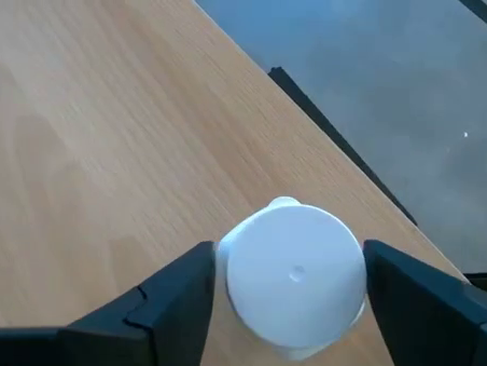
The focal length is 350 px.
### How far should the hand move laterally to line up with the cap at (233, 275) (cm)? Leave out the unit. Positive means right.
-1.8

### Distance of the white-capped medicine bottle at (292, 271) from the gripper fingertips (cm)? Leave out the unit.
1.6

